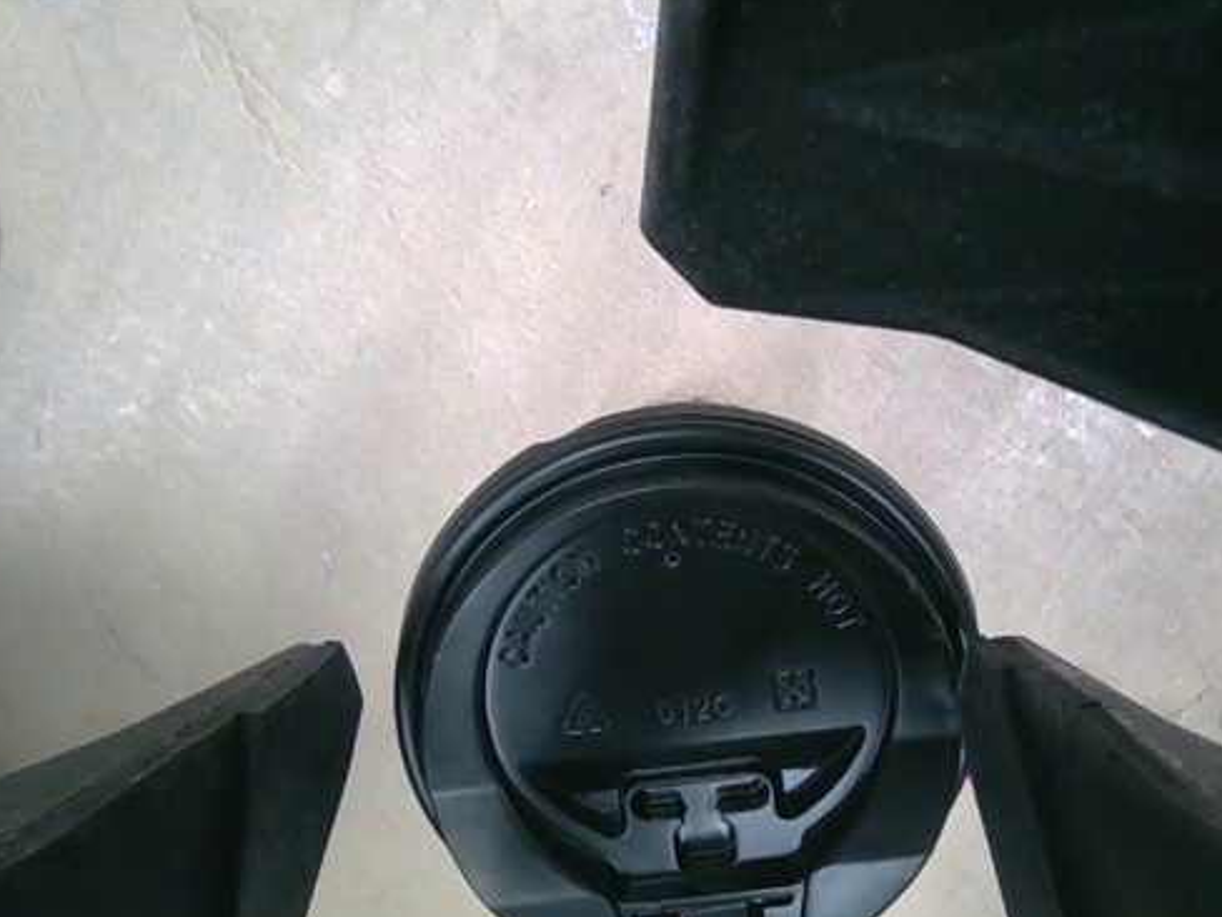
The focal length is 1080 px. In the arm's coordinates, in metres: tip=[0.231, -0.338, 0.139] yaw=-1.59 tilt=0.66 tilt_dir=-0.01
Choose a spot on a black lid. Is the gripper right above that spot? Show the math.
Black lid: pixel (682, 642)
Going straight down, the gripper lands at: (662, 652)
Gap right in the picture ≈ 0.002 m
Gap up in the picture ≈ 0.001 m
Picture right, in the arm's axes = (cos(yaw), sin(yaw)) = (cos(-1.59), sin(-1.59)) = (-0.019, -1.000)
Picture up, in the arm's axes = (-sin(yaw), cos(yaw)) = (1.000, -0.019)
Move = gap right × picture right + gap up × picture up = 0.002 × (-0.019, -1.000) + 0.001 × (1.000, -0.019) = (0.001, -0.002) m
Target = tip + move = (0.231, -0.338) + (0.001, -0.002) = (0.232, -0.340) m
Distance to move = √(0.001² + (-0.002)²) = 0.002 m
Lined up (within 0.02 m)? 0.002 < 0.02, so yes
